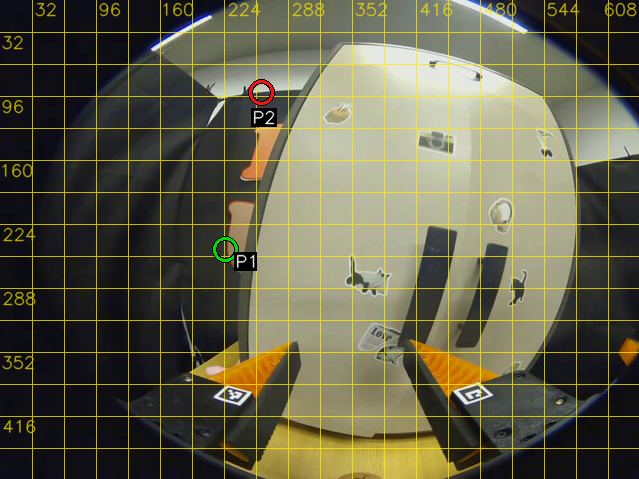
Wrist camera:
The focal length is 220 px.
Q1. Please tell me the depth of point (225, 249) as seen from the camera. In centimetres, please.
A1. Roughly 80.3 cm.

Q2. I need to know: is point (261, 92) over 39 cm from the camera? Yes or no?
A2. yes

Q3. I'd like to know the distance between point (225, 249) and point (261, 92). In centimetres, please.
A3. About 95.8 cm, straight-line.

